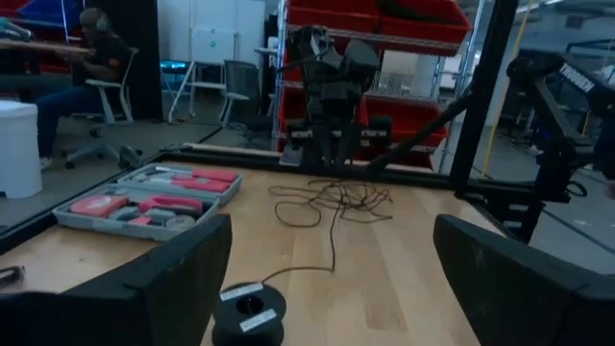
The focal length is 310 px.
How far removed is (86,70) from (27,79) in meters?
0.52

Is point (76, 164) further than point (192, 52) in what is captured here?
No

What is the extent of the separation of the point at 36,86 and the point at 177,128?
135.7 centimetres

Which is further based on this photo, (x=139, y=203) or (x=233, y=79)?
(x=233, y=79)

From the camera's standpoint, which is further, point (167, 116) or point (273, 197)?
point (167, 116)

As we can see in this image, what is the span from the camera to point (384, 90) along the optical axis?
87.80 inches

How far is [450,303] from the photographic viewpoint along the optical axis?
371 millimetres

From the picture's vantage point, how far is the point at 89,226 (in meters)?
0.42

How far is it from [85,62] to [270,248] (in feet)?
10.31

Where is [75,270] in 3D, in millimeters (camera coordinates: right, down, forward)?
(-270, 109, 356)

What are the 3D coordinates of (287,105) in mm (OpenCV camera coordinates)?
(-140, -455, 2014)

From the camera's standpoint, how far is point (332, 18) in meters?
1.75

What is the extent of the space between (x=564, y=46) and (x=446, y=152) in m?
3.68

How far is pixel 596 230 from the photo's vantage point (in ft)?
8.40

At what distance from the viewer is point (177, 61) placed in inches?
171.07

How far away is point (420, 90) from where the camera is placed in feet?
7.70

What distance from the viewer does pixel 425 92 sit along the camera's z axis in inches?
91.63
